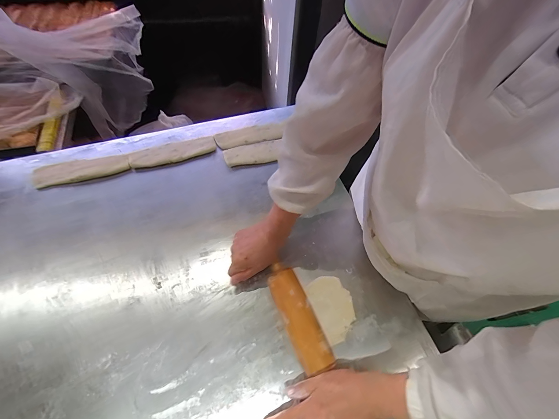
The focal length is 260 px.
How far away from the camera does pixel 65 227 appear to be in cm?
54.9

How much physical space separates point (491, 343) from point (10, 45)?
4.022 ft

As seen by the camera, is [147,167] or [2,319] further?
[147,167]

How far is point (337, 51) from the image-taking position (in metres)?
0.28

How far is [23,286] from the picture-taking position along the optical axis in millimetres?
485

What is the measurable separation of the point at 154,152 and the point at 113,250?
0.26m

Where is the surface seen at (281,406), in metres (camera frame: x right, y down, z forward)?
(0.004, 0.314, 0.416)

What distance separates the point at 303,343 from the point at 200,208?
1.164 feet

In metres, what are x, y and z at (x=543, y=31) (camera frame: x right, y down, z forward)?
(0.156, -0.106, 0.154)

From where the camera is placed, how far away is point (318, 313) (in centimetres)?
47.7

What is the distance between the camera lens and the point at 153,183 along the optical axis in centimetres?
61.3

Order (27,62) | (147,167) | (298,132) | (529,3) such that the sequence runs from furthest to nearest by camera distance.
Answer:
(27,62)
(147,167)
(298,132)
(529,3)

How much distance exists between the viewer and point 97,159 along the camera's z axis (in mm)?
632

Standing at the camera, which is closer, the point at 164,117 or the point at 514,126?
the point at 514,126

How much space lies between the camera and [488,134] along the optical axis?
7.55 inches

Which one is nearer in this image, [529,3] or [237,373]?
[529,3]

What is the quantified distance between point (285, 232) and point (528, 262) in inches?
12.31

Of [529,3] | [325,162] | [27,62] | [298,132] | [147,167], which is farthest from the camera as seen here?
[27,62]

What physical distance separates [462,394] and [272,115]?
0.70m

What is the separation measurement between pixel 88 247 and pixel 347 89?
559mm

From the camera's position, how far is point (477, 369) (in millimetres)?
273

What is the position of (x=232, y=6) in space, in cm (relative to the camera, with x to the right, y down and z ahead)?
(-19.4, -84.0, 107.8)

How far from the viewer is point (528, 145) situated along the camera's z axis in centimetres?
17.4
